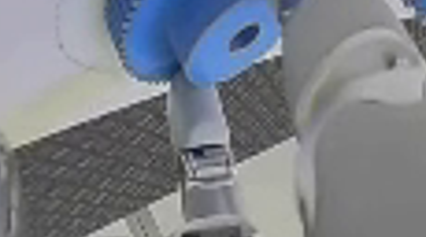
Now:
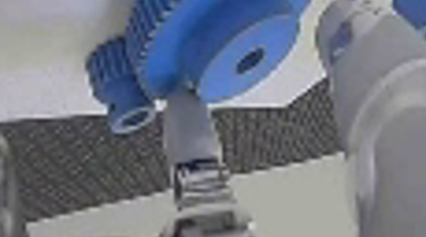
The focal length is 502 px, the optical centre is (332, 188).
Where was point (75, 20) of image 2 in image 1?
out of view
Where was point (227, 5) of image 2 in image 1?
moved
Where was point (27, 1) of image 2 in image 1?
out of view
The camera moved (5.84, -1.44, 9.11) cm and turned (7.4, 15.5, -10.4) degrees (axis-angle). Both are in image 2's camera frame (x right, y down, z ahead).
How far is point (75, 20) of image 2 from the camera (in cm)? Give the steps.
Same point in image 1: out of view, so can't triangulate
Depth by eye ≈ 13.4 cm
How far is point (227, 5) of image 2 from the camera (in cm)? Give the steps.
Same point in image 1: it moved, so can't triangulate
Depth by eye ≈ 13.6 cm
